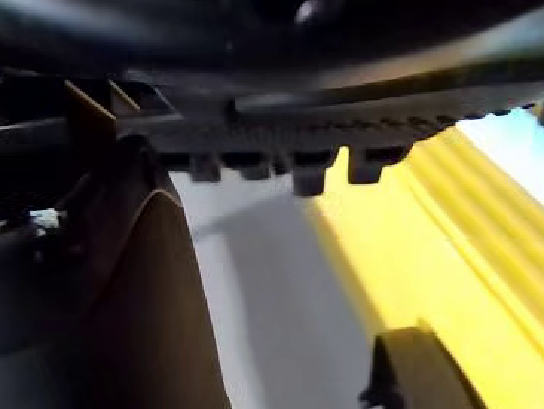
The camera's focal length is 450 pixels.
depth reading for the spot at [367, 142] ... 8.3 centimetres
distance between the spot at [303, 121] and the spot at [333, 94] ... 0.8 centimetres
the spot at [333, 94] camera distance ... 6.9 centimetres
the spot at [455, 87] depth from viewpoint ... 7.1 centimetres
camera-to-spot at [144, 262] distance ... 6.3 centimetres
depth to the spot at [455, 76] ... 6.8 centimetres
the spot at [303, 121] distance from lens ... 7.5 centimetres
